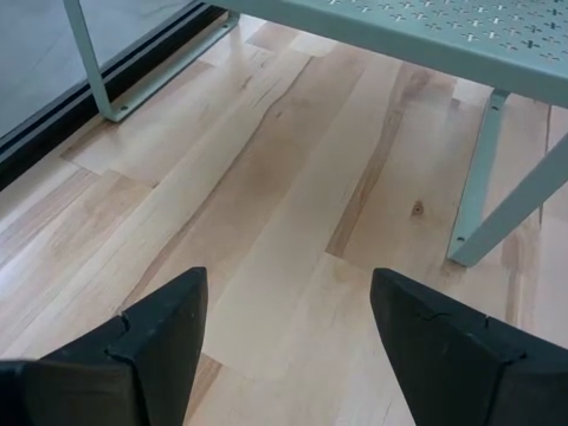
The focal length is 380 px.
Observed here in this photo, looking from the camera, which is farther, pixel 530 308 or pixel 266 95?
pixel 266 95

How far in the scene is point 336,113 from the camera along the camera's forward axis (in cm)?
34.6

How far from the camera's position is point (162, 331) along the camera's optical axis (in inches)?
2.69

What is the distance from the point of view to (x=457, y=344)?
71mm

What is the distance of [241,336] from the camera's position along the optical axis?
8.61 inches

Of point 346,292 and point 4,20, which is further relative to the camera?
point 4,20

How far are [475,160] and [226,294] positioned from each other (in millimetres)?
230

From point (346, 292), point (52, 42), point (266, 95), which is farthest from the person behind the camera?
point (52, 42)

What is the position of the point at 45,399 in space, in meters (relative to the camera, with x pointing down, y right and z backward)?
(0.019, -0.024, -0.036)

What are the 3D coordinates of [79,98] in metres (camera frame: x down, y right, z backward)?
(-0.095, -0.170, -0.306)

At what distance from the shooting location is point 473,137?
34.1cm

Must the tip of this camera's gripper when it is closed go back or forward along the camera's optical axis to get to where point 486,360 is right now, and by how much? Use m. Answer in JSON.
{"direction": "back", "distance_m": 0.046}

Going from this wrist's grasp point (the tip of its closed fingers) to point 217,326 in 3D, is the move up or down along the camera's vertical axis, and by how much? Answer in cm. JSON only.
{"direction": "down", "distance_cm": 4.6}

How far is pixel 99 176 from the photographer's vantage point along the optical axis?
0.281 metres

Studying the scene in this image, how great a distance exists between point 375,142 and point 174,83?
192mm

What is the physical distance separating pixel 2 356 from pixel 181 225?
0.415 ft

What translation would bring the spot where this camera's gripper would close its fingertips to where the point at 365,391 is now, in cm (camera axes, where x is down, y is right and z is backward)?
(7.6, 4.1, -9.8)

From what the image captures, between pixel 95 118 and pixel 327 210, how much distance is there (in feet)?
0.692

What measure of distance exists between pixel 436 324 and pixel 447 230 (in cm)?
21.8

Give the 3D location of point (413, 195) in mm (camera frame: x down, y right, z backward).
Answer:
(-13, 96, -295)

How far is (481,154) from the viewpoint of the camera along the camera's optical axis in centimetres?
32.8

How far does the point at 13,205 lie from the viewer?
25.8 centimetres

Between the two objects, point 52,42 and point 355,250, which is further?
point 52,42

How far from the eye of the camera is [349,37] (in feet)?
0.594

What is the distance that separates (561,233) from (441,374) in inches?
10.48

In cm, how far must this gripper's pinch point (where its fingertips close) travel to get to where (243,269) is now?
13.9

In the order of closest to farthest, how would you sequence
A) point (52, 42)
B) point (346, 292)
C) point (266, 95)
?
point (346, 292) → point (266, 95) → point (52, 42)
